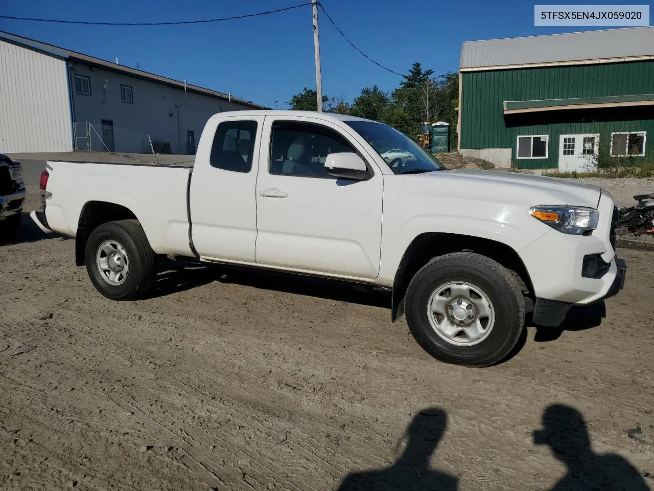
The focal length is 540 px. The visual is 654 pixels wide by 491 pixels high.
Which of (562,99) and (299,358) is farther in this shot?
(562,99)

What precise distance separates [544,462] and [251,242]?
3.03 meters

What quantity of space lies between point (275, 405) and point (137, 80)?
3959cm

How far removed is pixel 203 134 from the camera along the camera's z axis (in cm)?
538

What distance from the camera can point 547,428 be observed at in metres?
3.24

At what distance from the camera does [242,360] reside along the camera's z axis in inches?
169

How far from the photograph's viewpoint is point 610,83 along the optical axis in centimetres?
2467

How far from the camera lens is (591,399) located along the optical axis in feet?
11.7

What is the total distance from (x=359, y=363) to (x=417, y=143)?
2.63m

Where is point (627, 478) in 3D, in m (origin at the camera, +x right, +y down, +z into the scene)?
(1.52, 1.18, 2.72)

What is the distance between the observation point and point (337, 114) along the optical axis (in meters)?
5.23

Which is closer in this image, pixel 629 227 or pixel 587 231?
pixel 587 231

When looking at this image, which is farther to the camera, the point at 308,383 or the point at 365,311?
the point at 365,311

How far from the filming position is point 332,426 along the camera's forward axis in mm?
3301

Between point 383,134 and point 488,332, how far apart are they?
2106 mm

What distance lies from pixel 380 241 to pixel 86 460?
257 cm

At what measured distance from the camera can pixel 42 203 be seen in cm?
625

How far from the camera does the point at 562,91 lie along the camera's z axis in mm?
25094

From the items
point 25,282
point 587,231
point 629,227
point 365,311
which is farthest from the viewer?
point 629,227

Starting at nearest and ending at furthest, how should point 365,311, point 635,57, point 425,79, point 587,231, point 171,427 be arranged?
1. point 171,427
2. point 587,231
3. point 365,311
4. point 635,57
5. point 425,79

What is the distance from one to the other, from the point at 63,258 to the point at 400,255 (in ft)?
19.6

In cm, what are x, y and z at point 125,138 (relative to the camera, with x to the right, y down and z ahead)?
(-1399, -743, 3734)

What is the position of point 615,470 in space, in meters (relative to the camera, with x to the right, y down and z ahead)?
(1.50, 1.17, 2.80)
